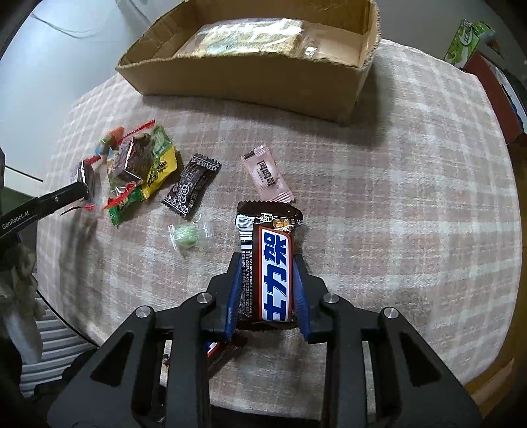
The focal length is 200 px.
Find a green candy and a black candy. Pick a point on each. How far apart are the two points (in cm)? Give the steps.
Green candy: at (191, 235), depth ≈ 14.1 cm
Black candy: at (193, 184), depth ≈ 14.4 cm
Difference in the image plane ≈ 3.7 cm
Depth difference = 14.4 - 14.1 = 0.3 cm
Straight-line distance = sqrt(difference in the image plane^2 + depth difference^2) = sqrt(3.7^2 + 0.3^2) = 3.7 cm
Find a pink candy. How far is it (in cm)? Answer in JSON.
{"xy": [267, 174], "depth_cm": 14.0}
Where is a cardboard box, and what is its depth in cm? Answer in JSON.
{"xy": [250, 82], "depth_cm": 12.8}
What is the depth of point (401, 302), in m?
0.11
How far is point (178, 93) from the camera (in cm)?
17.5
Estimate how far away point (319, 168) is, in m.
0.14
